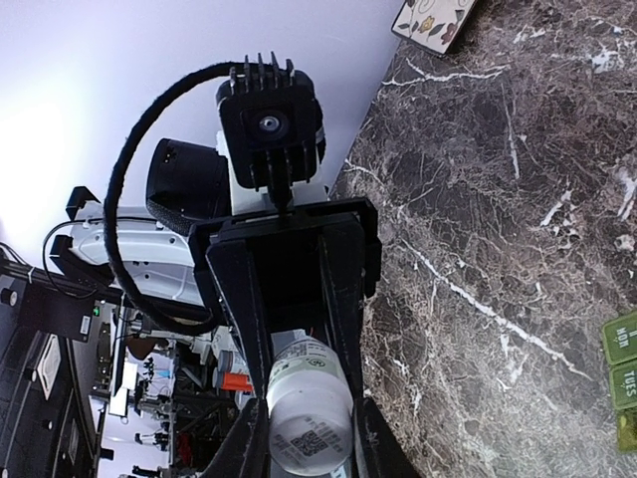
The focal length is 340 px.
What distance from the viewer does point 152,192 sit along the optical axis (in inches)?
8.59

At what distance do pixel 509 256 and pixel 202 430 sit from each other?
370.0 centimetres

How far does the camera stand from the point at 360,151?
1.900 feet

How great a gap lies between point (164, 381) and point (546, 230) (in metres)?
4.079

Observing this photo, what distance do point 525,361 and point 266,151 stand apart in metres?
0.251

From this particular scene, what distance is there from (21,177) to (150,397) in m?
3.222

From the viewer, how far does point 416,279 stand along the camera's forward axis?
379 millimetres

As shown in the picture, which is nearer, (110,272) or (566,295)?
(566,295)

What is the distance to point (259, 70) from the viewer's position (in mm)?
109

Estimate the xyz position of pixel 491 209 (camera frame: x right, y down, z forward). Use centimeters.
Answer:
(17.6, -2.9, 29.7)

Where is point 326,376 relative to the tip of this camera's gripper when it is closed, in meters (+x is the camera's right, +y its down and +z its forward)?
(0.005, -0.009, 0.007)

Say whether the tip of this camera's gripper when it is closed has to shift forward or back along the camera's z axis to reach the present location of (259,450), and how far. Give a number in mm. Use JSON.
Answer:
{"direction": "back", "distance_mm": 24}

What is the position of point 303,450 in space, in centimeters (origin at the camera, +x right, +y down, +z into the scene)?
(-0.2, 5.9, 8.4)

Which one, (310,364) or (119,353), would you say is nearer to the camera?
(310,364)

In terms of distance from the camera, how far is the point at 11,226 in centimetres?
58.0

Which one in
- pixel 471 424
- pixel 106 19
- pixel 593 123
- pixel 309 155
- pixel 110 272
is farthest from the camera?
pixel 106 19

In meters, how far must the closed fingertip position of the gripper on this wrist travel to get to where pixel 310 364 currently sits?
0.017

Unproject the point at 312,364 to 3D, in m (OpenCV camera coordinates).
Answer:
(0.001, 0.041, 0.106)

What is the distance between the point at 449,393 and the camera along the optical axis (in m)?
0.288

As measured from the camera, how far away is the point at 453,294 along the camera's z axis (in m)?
0.321

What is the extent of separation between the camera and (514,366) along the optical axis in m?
0.233

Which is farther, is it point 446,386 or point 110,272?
point 110,272

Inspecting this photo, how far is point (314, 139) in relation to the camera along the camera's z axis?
0.424 ft

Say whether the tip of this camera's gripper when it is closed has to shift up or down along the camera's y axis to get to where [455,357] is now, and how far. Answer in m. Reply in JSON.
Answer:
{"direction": "down", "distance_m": 0.061}

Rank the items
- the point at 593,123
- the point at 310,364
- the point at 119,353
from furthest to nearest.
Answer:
the point at 119,353
the point at 593,123
the point at 310,364

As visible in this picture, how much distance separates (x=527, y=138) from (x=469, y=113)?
3.79 inches

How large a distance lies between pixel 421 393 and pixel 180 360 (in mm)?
3651
